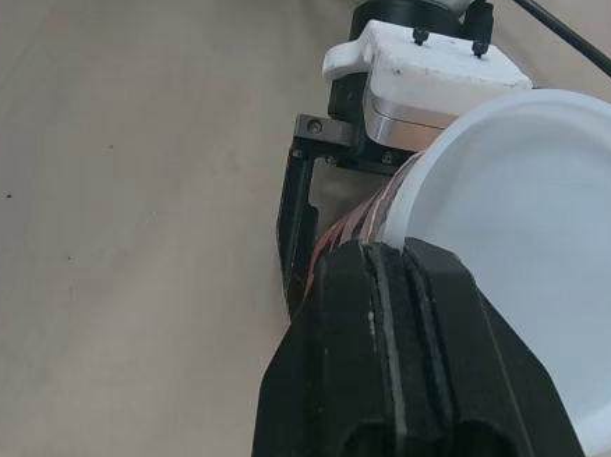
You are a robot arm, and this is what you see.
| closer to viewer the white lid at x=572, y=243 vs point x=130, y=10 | the white lid at x=572, y=243 |
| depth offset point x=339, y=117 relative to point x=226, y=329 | -3.3 centimetres |
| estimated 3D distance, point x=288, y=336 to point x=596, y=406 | 7.8 centimetres |
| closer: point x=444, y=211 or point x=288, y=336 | point x=288, y=336 |
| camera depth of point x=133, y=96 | 24.7 centimetres |
